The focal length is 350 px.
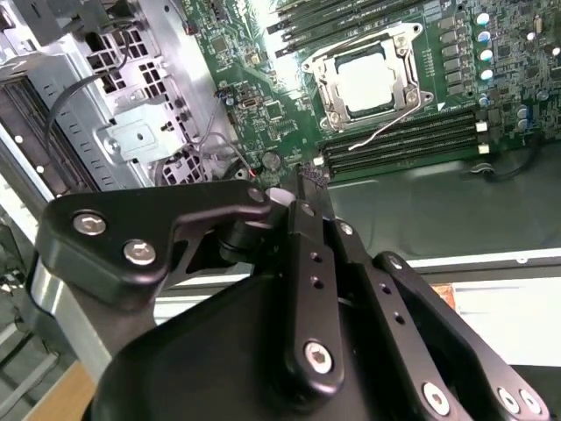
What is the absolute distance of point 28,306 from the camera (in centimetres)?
8.2

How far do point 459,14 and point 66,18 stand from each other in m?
0.305

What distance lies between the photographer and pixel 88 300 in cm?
7.1

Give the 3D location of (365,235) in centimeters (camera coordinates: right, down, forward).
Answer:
(6.8, 2.2, 27.2)

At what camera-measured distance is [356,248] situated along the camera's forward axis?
0.391ft

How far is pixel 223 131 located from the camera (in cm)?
39.1

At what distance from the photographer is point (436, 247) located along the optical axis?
0.232 m

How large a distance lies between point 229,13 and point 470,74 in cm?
21.2

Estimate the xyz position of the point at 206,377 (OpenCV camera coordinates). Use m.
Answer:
(-0.013, 0.030, 0.060)

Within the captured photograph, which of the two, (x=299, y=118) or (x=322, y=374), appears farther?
(x=299, y=118)

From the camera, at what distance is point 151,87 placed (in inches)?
14.06

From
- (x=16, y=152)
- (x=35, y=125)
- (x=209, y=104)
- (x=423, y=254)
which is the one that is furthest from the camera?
(x=209, y=104)

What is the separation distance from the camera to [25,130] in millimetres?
316

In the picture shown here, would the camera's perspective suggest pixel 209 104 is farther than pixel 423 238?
Yes

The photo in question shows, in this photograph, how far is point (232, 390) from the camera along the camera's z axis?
0.197ft

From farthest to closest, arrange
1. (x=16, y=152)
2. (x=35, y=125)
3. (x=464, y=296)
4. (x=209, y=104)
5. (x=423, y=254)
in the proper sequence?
1. (x=464, y=296)
2. (x=209, y=104)
3. (x=35, y=125)
4. (x=16, y=152)
5. (x=423, y=254)

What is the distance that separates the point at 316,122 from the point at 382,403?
0.970 ft

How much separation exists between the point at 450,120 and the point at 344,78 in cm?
9.9

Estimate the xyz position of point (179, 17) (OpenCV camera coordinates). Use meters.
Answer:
(-0.098, -0.187, 0.339)

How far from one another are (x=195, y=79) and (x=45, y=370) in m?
4.076

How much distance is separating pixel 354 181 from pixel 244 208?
0.266 meters

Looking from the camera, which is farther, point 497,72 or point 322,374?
point 497,72

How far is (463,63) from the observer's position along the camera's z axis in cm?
27.4
